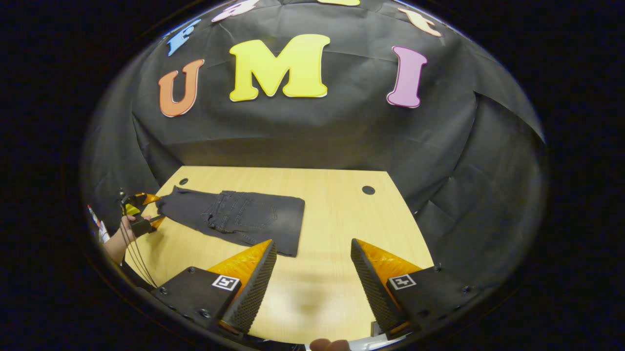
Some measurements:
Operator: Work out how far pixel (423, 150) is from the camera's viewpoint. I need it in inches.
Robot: The depth is 23.5 inches.
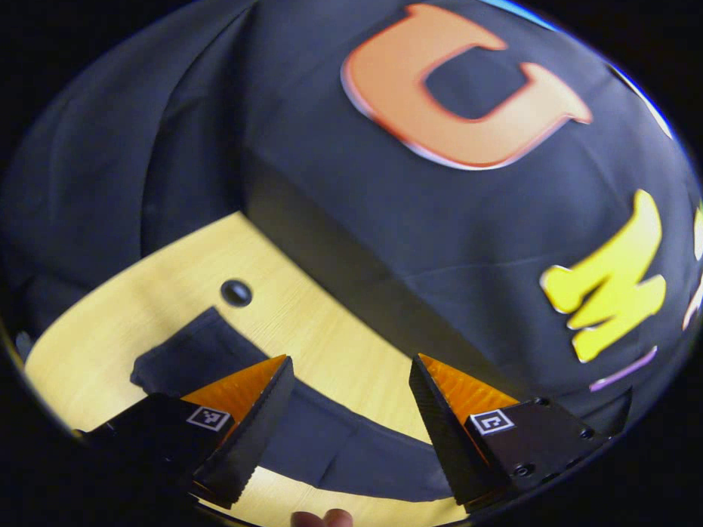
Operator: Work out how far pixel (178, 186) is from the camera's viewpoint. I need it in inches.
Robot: The depth is 17.2 inches.
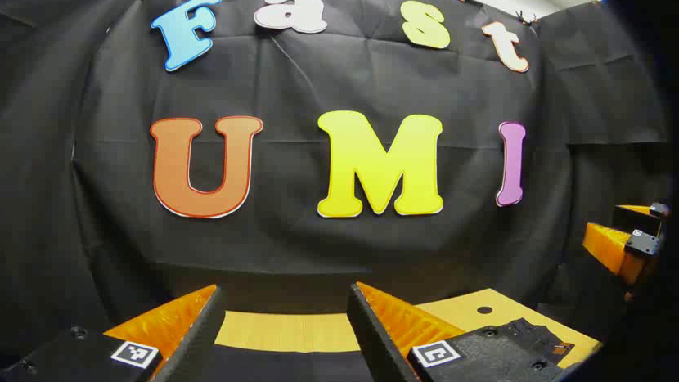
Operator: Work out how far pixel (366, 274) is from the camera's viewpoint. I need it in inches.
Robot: The depth is 27.5 inches.
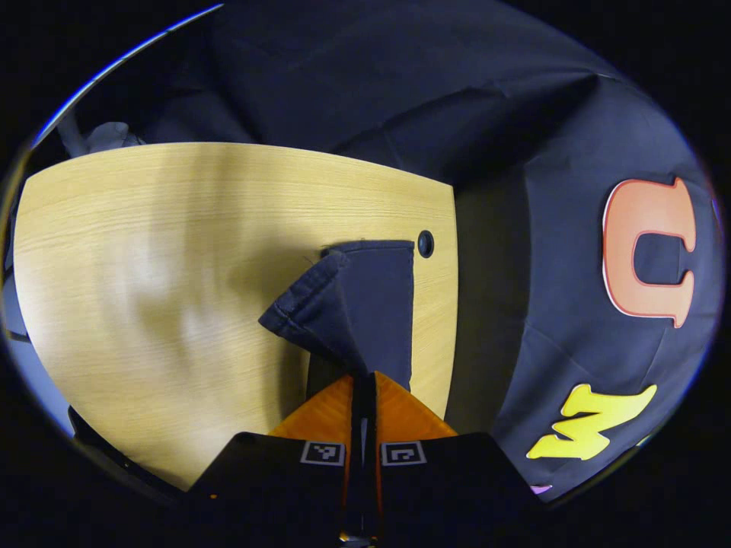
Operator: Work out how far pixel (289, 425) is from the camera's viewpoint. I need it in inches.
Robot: The depth is 3.2 inches.
